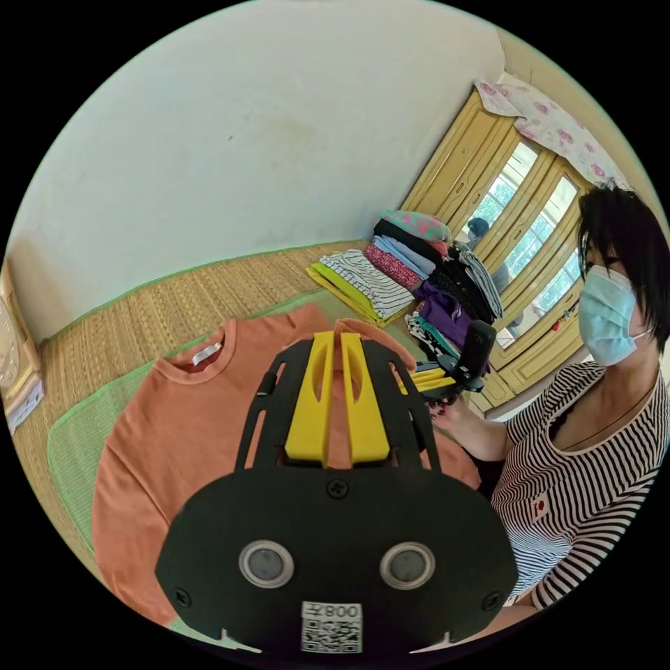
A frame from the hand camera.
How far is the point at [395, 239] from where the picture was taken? I'd estimate 106.0 centimetres.
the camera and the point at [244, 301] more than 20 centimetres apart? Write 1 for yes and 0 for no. 1
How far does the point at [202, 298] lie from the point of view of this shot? That's 51.7 centimetres.
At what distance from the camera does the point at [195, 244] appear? 50.7 centimetres.
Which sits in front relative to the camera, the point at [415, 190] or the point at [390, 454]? The point at [390, 454] sits closer.
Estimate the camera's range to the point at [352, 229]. About 117.8 centimetres.
